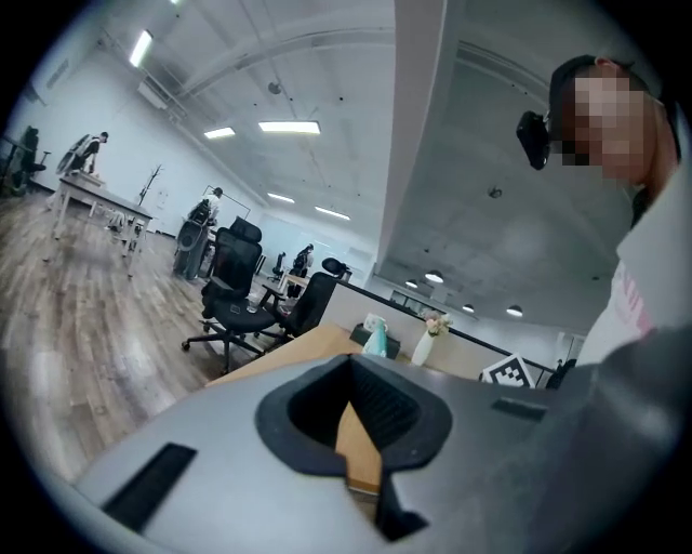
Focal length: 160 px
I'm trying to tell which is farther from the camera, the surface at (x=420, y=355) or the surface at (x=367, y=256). the surface at (x=367, y=256)
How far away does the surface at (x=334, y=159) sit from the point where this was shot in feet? 11.2 ft
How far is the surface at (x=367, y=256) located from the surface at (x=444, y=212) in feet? 9.8 ft
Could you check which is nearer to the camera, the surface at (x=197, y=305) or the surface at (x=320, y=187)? the surface at (x=197, y=305)
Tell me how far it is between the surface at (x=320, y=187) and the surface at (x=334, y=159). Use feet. 5.0 ft
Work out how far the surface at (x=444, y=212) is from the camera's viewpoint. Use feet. 10.5 ft
